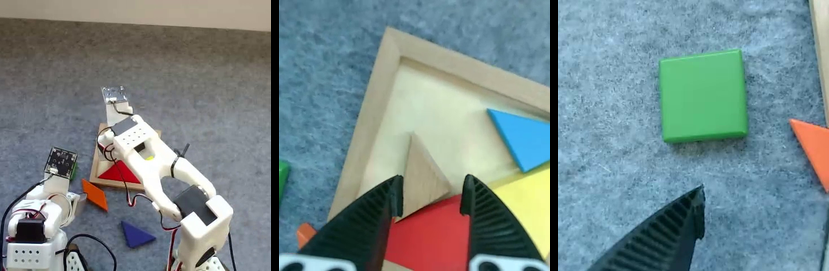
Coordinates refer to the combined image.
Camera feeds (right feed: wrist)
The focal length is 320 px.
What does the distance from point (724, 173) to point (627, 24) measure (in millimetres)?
80

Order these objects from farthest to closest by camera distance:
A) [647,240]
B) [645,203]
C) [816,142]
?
[645,203] → [816,142] → [647,240]

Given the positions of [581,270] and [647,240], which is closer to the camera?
[647,240]

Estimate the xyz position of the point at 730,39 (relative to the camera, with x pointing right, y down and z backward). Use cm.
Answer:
(1.6, -4.1, -14.0)

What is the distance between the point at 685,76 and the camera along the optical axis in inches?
5.21

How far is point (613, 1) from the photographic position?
15.3 cm

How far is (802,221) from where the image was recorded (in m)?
0.124

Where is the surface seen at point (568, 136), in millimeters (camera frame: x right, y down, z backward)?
(-56, 0, -150)

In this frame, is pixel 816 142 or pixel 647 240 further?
pixel 816 142

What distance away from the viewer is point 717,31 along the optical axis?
0.464 ft

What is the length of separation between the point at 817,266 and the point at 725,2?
0.115m

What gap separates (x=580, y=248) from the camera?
0.466 ft

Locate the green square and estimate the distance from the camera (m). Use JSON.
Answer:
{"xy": [702, 95], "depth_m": 0.130}

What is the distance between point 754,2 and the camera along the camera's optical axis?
0.140 m

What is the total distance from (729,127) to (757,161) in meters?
0.019

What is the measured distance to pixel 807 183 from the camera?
0.413 ft

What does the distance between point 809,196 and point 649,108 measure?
0.076m

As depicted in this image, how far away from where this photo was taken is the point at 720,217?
0.131 meters
